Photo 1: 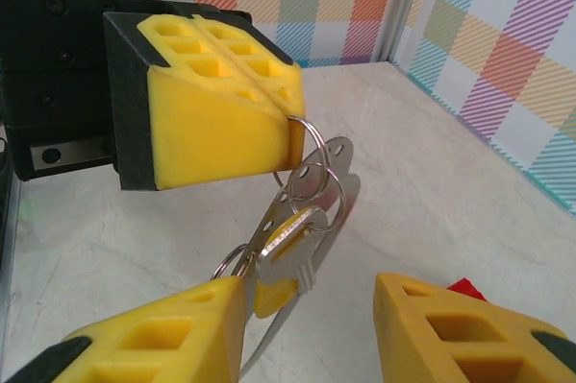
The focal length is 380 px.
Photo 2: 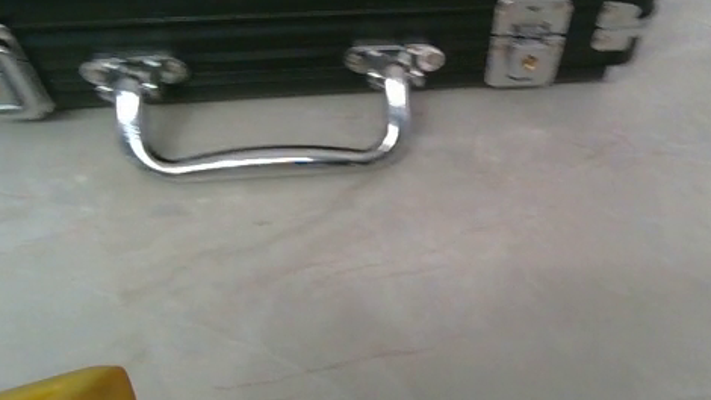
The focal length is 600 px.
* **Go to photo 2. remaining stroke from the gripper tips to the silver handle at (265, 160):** 13 cm.
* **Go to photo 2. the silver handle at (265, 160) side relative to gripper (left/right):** Left.
